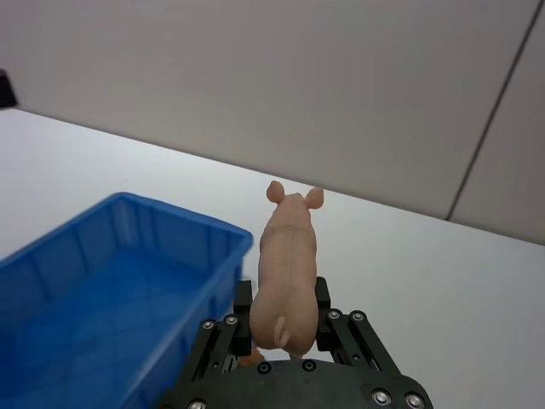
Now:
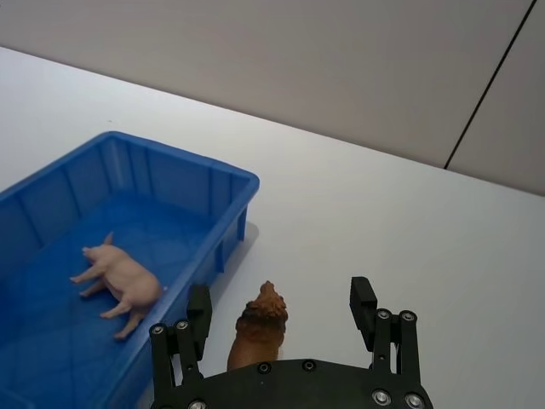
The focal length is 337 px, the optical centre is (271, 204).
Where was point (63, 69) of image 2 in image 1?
[86, 133]
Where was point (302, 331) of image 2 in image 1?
hidden
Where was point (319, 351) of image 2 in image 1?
out of view
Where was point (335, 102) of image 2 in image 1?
[333, 158]
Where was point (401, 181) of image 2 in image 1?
[399, 233]
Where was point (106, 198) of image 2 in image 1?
[114, 254]
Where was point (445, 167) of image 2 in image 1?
[447, 218]
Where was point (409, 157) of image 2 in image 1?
[408, 208]
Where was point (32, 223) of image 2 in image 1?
[43, 280]
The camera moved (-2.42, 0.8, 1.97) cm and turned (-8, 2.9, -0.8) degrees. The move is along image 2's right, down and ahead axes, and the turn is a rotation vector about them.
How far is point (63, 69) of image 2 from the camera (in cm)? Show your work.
Match in image 1: (86, 133)
Lens distortion: small
Corrected for the turn = (86, 133) rotated by (8, -2.9, 0.8) degrees = (56, 76)
Parallax in x = 56 - 63 = -7 px, too small to triangulate
Depth by eye ≈ 63.2 cm
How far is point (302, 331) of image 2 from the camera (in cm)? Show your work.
Match in image 1: hidden, so can't triangulate
Depth by eye ≈ 28.6 cm
